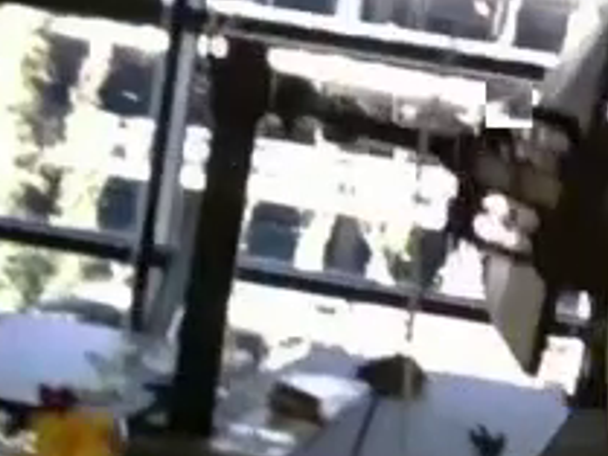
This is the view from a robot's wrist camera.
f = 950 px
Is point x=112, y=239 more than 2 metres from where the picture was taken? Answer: Yes
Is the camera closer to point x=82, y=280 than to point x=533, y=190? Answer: No
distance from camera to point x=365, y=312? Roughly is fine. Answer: Around 3.0 metres
